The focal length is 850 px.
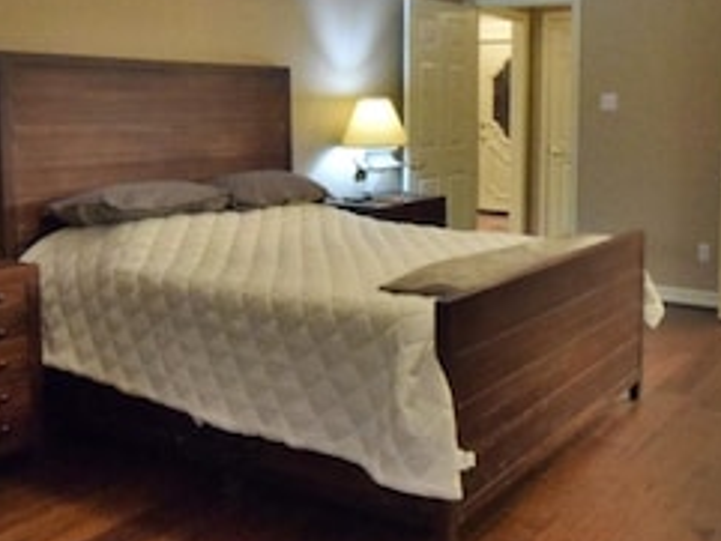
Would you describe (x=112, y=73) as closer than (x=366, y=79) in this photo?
Yes

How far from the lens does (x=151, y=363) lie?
3162 mm

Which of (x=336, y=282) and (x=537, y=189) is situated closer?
(x=336, y=282)

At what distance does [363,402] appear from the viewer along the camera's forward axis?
259 cm

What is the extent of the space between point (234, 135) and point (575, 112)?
2.48 meters

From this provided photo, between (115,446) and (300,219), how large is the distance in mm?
1212

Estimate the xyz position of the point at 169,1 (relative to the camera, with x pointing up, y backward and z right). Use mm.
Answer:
(1316, -4201, -901)

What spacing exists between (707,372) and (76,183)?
10.1 ft

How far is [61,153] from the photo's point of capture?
3.87 metres

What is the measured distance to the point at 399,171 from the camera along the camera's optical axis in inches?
219

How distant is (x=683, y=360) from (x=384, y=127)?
6.96ft

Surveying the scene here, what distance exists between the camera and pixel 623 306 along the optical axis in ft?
11.8

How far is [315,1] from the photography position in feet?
16.2

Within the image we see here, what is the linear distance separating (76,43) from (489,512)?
2.63 metres

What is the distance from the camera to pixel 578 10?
5629mm

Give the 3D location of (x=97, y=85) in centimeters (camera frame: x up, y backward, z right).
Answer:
(84, -394, -113)

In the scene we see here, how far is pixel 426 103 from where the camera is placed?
5.62 meters

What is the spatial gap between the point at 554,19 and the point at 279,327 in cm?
552

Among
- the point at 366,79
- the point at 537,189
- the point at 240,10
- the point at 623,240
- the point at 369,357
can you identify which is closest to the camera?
the point at 369,357

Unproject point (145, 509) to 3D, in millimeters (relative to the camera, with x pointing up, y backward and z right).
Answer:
(-761, -3076, -673)

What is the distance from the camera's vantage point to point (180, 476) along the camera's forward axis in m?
3.32

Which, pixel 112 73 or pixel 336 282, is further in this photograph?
pixel 112 73

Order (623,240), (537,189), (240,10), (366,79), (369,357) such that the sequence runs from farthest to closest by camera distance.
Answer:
(537,189) > (366,79) > (240,10) > (623,240) > (369,357)
